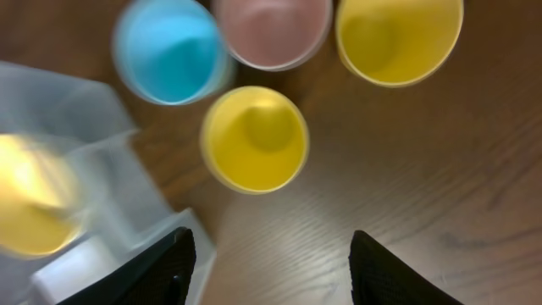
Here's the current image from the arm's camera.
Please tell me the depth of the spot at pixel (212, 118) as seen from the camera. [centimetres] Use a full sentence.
The spot at pixel (212, 118) appears at a camera distance of 20.0 centimetres.
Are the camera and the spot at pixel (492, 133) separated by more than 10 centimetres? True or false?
true
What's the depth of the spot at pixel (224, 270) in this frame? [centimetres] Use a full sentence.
Measured from the camera, the spot at pixel (224, 270) is 31.9 centimetres away.
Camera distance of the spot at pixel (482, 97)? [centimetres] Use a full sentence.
The spot at pixel (482, 97) appears at a camera distance of 24.8 centimetres.
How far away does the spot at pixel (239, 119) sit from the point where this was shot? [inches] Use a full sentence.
The spot at pixel (239, 119) appears at a camera distance of 10.0 inches.
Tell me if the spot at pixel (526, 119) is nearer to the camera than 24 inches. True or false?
true
